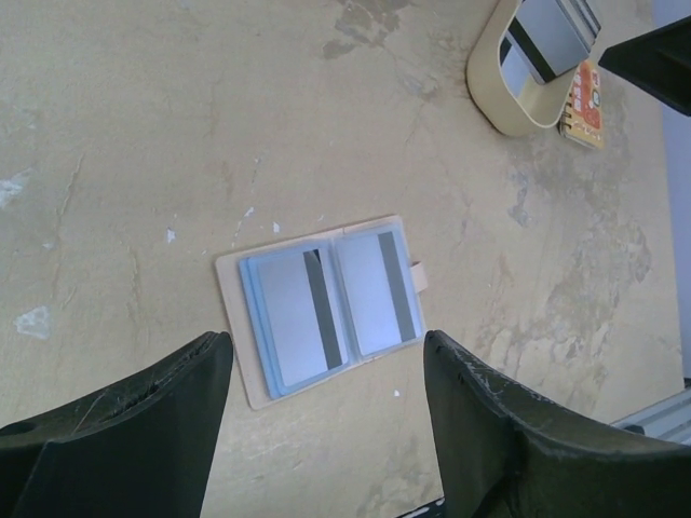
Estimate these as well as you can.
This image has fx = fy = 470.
lens-to-spot at pixel x=361, y=480 distance ... 0.347 metres.
sensor-to-spot at pixel x=640, y=54 distance ... 0.307 metres.
camera-nearest of the spot at pixel x=573, y=335 and the spot at pixel x=59, y=189 ... The spot at pixel x=59, y=189.
